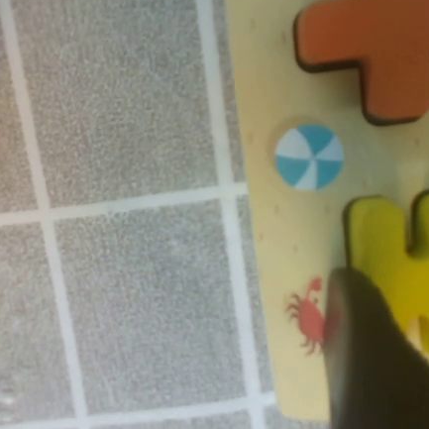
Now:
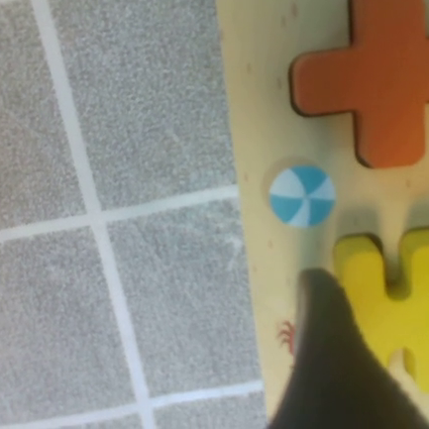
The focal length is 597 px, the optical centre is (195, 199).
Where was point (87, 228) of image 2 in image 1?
[216, 201]
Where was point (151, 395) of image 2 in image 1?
[262, 390]
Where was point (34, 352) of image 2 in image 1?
[145, 333]
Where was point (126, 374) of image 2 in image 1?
[240, 364]
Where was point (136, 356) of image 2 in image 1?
[253, 345]
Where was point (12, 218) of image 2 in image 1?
[140, 187]
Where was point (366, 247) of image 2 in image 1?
moved
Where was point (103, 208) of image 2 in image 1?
[235, 180]
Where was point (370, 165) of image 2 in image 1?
moved
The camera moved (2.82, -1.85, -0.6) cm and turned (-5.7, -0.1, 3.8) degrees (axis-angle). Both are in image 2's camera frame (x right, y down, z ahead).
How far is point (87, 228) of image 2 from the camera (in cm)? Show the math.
Same point in image 1: (216, 201)
Lens distortion: small
Without the rotation = (216, 201) rotated by (5.7, 0.1, -3.8) degrees = (215, 140)
Parallax in x = 215 − 87 = 128 px
Pixels from centre = 215 − 195 = 20 px
Depth = (focal length × move right − pixels from centre × move ahead) ÷ parallax = (597 × 2.82 − 20 × (-0.6)) ÷ 128 = (1683.54 − (-12)) ÷ 128 = 1695.54 ÷ 128 = 13.2 cm
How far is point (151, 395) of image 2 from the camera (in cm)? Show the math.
Same point in image 1: (262, 390)
Lens distortion: small
Without the rotation = (262, 390) rotated by (5.7, 0.1, -3.8) degrees = (272, 322)
Parallax in x = 272 − 151 = 121 px
Pixels from centre = 272 − 195 = 77 px
Depth = (focal length × move right − pixels from centre × move ahead) ÷ parallax = (597 × 2.82 − 77 × (-0.6)) ÷ 121 = (1683.54 − (-46.2)) ÷ 121 = 1729.74 ÷ 121 = 14.3 cm
